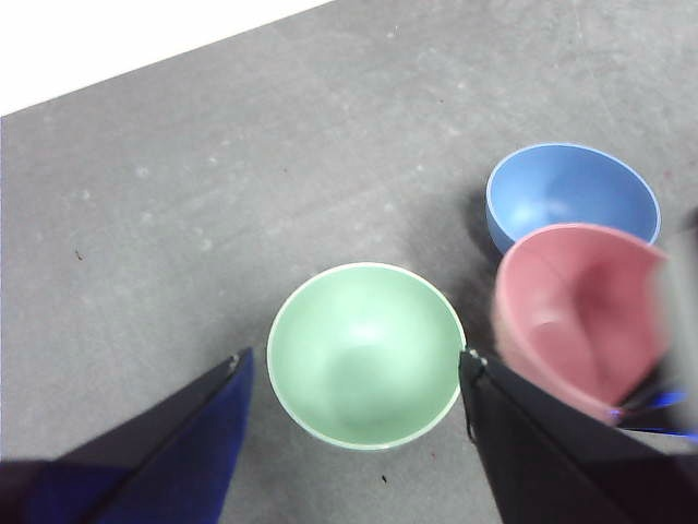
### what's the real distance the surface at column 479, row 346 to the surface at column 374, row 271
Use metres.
0.124

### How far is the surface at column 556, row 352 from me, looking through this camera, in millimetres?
415

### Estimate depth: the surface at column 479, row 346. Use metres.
0.454

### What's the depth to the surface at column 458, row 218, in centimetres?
53.8

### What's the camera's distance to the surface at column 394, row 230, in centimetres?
53.2

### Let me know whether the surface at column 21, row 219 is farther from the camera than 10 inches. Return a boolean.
true

